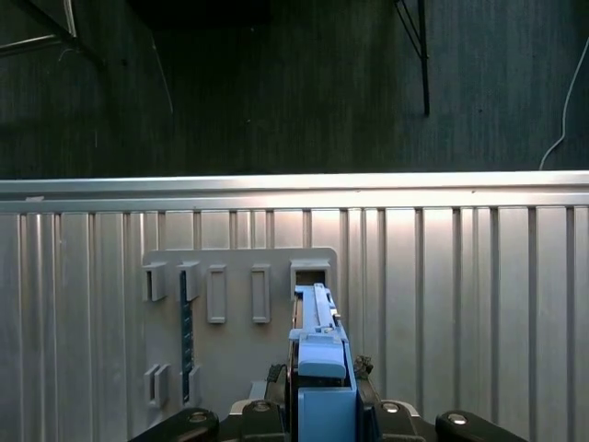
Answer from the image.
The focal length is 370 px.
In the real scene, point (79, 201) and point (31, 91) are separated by 44.1 inches, point to point.
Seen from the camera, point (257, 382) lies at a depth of 15.1 inches.
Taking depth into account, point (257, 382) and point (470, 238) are 10.7 inches apart.
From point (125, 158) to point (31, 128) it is 13.4 inches.
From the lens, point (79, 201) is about 15.5 inches away.
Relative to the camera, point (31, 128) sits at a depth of 47.6 inches.
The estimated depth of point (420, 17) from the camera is 38.7 inches.
